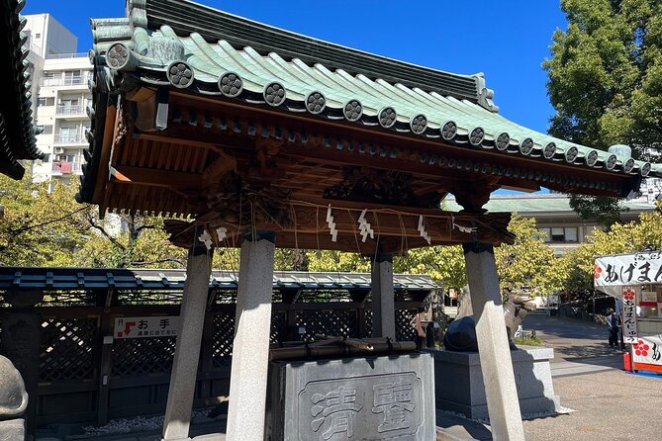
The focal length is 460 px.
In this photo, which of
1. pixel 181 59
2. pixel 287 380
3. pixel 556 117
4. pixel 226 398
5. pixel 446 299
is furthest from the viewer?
pixel 446 299

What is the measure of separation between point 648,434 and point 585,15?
650 inches

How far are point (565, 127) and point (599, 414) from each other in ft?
46.8

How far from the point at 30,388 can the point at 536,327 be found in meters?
29.9

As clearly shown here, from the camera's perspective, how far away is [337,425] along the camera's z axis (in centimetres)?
530

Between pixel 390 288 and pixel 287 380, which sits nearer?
pixel 287 380

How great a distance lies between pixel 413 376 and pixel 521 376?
435cm

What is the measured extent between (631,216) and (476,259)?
1512 inches

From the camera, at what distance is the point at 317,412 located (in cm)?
518

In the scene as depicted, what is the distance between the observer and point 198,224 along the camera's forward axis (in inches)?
245

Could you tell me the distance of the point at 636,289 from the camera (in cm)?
1412

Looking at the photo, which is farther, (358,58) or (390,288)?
(390,288)

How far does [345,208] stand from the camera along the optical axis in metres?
5.76

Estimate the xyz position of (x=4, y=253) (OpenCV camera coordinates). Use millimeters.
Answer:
(-11442, 1162, 16250)

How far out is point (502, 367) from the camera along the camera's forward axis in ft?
19.9

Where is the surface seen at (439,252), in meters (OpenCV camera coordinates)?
(4.02, 1.19, 17.11)

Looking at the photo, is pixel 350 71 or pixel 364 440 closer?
pixel 364 440

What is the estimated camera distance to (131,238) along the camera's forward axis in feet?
56.8

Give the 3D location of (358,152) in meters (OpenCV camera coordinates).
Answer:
(0.28, -0.68, 4.63)

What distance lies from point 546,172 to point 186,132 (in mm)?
4237

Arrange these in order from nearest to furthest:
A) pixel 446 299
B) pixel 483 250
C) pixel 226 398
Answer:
pixel 483 250
pixel 226 398
pixel 446 299

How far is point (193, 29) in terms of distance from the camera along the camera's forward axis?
5715 millimetres

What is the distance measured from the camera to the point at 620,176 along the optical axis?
5.94m
